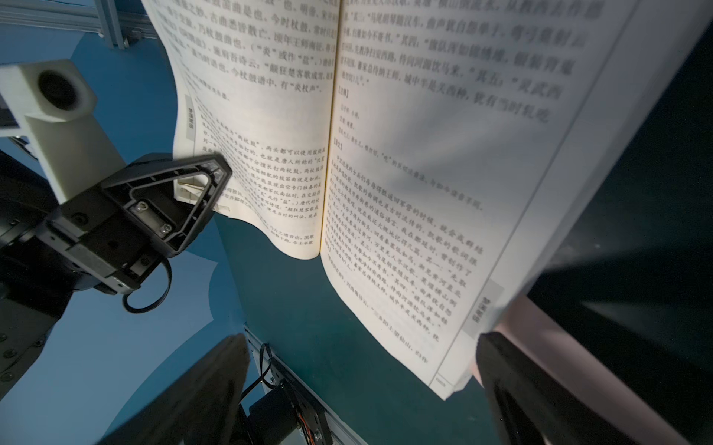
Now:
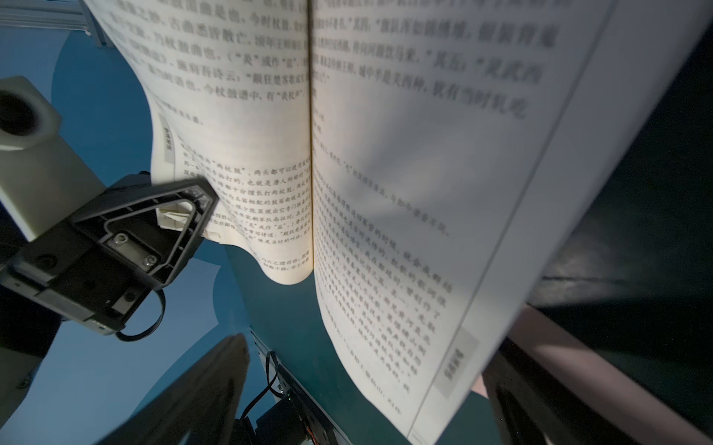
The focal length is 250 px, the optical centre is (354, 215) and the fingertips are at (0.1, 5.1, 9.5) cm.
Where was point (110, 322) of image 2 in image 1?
[128, 280]
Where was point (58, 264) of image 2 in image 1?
[89, 223]
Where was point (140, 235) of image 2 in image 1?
[159, 205]
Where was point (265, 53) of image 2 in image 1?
[282, 48]
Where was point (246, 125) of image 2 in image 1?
[262, 106]
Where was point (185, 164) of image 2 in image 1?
[204, 141]
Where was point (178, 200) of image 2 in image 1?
[196, 172]
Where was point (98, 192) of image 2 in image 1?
[121, 166]
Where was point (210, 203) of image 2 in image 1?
[224, 177]
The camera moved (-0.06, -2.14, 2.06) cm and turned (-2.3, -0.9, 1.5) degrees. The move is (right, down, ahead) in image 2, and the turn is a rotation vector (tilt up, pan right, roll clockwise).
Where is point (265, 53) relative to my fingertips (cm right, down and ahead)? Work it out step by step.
Same point in image 1: (282, 48)
Lens distortion: small, but non-square pixels can throw off triangulation
Estimated depth ≈ 8.8 cm
Right of the camera ≈ -3.2 cm
Down from the camera ≈ -5.3 cm
Offset = (right, down, depth) − fingertips = (-3.2, -5.3, 8.8) − (0.1, 5.1, 9.5) = (-3.3, -10.4, -0.7) cm
If I closed now, would that point be between the fingertips? no
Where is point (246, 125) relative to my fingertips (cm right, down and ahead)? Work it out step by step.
Same point in image 1: (262, 106)
Lens distortion: small, but non-square pixels can throw off triangulation
Estimated depth ≈ 10.2 cm
Right of the camera ≈ -4.4 cm
Down from the camera ≈ -3.4 cm
Offset = (right, down, depth) − fingertips = (-4.4, -3.4, 10.2) − (0.1, 5.1, 9.5) = (-4.5, -8.5, 0.7) cm
If I closed now, would that point be between the fingertips? no
